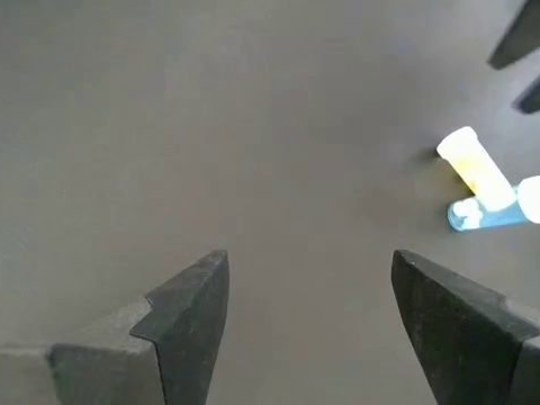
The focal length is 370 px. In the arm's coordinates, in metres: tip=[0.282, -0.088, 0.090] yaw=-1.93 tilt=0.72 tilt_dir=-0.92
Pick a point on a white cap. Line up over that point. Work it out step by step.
White cap: at (538, 197)
Spot straight below the gripper: (218, 281)
Gap right in the image ≈ 0.171 m
Gap up in the image ≈ 0.047 m
Image right, in the arm's axes = (cos(yaw), sin(yaw)) = (cos(-1.93), sin(-1.93)) = (-0.352, -0.936)
Image up, in the arm's axes = (-sin(yaw), cos(yaw)) = (0.936, -0.352)
Move = gap right * image right + gap up * image up = 0.171 * (-0.352, -0.936) + 0.047 * (0.936, -0.352) = (-0.016, -0.177) m
New position = tip + move = (0.282, -0.088) + (-0.016, -0.177) = (0.266, -0.265) m
Length of the move = sqrt((-0.016)^2 + (-0.177)^2) = 0.178 m
Lined up before the move (within 0.02 m)? 0.178 >= 0.02, so no
